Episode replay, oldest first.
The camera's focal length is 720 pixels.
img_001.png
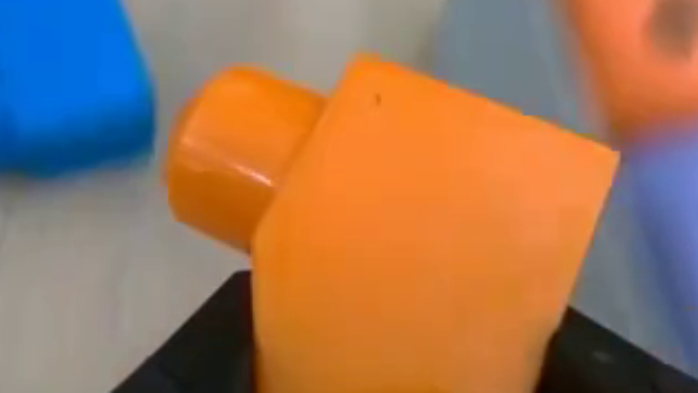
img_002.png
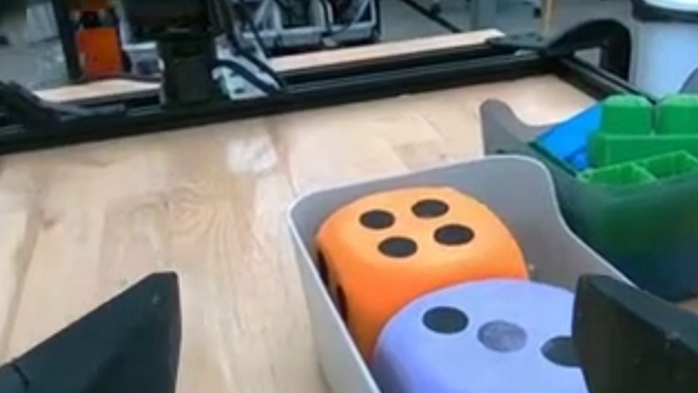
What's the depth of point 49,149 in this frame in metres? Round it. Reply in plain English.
The camera is separated from point 49,149 by 0.64 m.

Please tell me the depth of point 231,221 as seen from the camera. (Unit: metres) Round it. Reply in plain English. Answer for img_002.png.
The range from the camera to point 231,221 is 0.51 m.

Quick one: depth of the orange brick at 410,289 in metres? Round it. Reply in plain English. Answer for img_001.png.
The z-distance from the camera to the orange brick at 410,289 is 0.08 m.

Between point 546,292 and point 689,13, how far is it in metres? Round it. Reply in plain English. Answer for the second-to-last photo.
From point 689,13 to point 546,292 it is 0.14 m.

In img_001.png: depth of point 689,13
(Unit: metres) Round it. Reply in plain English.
In camera coordinates, point 689,13 has a depth of 0.19 m.

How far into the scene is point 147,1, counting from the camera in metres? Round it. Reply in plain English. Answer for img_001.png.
As far as I can tell, point 147,1 is 0.25 m from the camera.

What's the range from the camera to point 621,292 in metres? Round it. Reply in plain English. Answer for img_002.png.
The distance from the camera to point 621,292 is 0.10 m.

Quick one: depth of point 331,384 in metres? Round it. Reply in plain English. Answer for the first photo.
The range from the camera to point 331,384 is 0.08 m.

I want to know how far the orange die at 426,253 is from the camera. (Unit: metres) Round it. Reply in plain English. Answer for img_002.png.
Along the camera's viewing axis, the orange die at 426,253 is 0.30 m out.

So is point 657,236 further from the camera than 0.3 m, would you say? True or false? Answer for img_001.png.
False

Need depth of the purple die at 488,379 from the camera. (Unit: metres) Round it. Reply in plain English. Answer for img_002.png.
As far as I can tell, the purple die at 488,379 is 0.23 m from the camera.

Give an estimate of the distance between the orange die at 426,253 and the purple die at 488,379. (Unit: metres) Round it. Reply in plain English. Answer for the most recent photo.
Between the orange die at 426,253 and the purple die at 488,379, the distance is 0.08 m.

